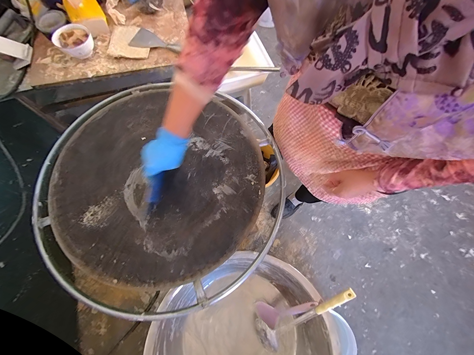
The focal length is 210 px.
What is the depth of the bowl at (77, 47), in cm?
72.0
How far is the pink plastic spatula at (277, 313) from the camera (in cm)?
70.1
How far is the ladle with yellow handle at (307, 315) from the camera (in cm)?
65.0
